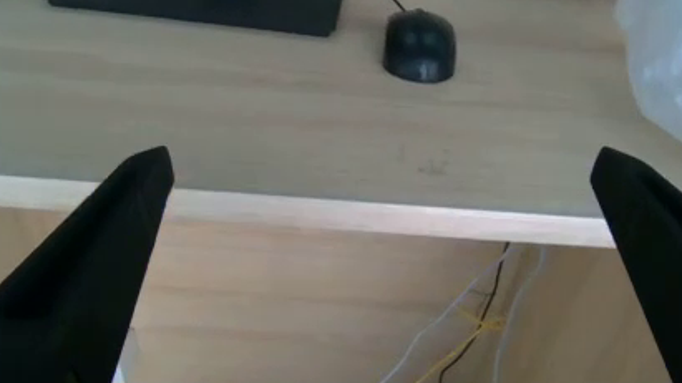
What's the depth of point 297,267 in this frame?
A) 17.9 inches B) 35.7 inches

B)

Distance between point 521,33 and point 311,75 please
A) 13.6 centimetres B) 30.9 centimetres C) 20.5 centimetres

C)

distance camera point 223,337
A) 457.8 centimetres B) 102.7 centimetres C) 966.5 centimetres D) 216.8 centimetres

B)

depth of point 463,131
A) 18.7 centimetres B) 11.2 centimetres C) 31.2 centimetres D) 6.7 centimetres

C)

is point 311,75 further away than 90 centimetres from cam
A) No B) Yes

A)

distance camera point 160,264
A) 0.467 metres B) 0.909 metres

B)

